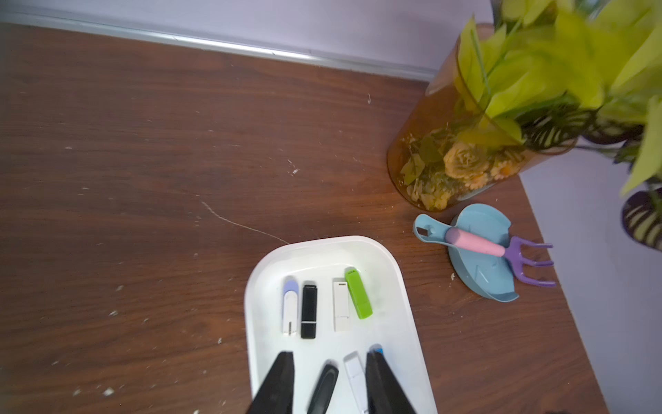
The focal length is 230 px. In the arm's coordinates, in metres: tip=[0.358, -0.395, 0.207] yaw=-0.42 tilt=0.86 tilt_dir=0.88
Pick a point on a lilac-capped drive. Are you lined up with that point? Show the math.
Lilac-capped drive: at (290, 308)
Where the gripper would land if it went straight down: (282, 326)
Error right in the picture ≈ 0.006 m
Error up in the picture ≈ 0.018 m
Picture right, in the arm's axes = (cos(yaw), sin(yaw)) = (cos(-0.42), sin(-0.42)) = (0.913, -0.408)
Picture up, in the arm's axes = (-sin(yaw), cos(yaw)) = (0.408, 0.913)
Move = error right · picture right + error up · picture up = 0.006 · (0.913, -0.408) + 0.018 · (0.408, 0.913) = (0.013, 0.014) m
New position = tip + move = (0.358, -0.395) + (0.013, 0.014) = (0.371, -0.381) m
Length of the move = √(0.013² + 0.014²) = 0.019 m
Lined up (within 0.02 m)? 0.019 < 0.02, so yes
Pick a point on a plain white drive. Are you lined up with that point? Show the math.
Plain white drive: at (340, 304)
Where the gripper would land if it went straight down: (282, 326)
Error right in the picture ≈ 0.068 m
Error up in the picture ≈ 0.022 m
Picture right, in the arm's axes = (cos(yaw), sin(yaw)) = (cos(-0.42), sin(-0.42)) = (0.913, -0.408)
Picture up, in the arm's axes = (-sin(yaw), cos(yaw)) = (0.408, 0.913)
Move = error right · picture right + error up · picture up = 0.068 · (0.913, -0.408) + 0.022 · (0.408, 0.913) = (0.071, -0.008) m
New position = tip + move = (0.358, -0.395) + (0.071, -0.008) = (0.429, -0.403) m
Length of the move = √(0.071² + (-0.008)²) = 0.071 m
Lined up (within 0.02 m)? 0.071 ≥ 0.02, so no
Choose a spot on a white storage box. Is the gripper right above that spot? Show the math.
White storage box: at (252, 293)
Where the gripper would land if it went straight down: (282, 326)
Error right in the picture ≈ -0.035 m
Error up in the picture ≈ 0.029 m
Picture right, in the arm's axes = (cos(yaw), sin(yaw)) = (cos(-0.42), sin(-0.42)) = (0.913, -0.408)
Picture up, in the arm's axes = (-sin(yaw), cos(yaw)) = (0.408, 0.913)
Move = error right · picture right + error up · picture up = -0.035 · (0.913, -0.408) + 0.029 · (0.408, 0.913) = (-0.020, 0.041) m
New position = tip + move = (0.358, -0.395) + (-0.020, 0.041) = (0.338, -0.354) m
Length of the move = √((-0.020)² + 0.041²) = 0.046 m
Lined up (within 0.02 m)? 0.046 ≥ 0.02, so no
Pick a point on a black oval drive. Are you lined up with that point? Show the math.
Black oval drive: at (324, 385)
Where the gripper would land if it went straight down: (282, 326)
Error right in the picture ≈ 0.048 m
Error up in the picture ≈ -0.055 m
Picture right, in the arm's axes = (cos(yaw), sin(yaw)) = (cos(-0.42), sin(-0.42)) = (0.913, -0.408)
Picture up, in the arm's axes = (-sin(yaw), cos(yaw)) = (0.408, 0.913)
Move = error right · picture right + error up · picture up = 0.048 · (0.913, -0.408) + (-0.055) · (0.408, 0.913) = (0.021, -0.070) m
New position = tip + move = (0.358, -0.395) + (0.021, -0.070) = (0.379, -0.465) m
Length of the move = √(0.021² + (-0.070)²) = 0.073 m
Lined up (within 0.02 m)? 0.073 ≥ 0.02, so no
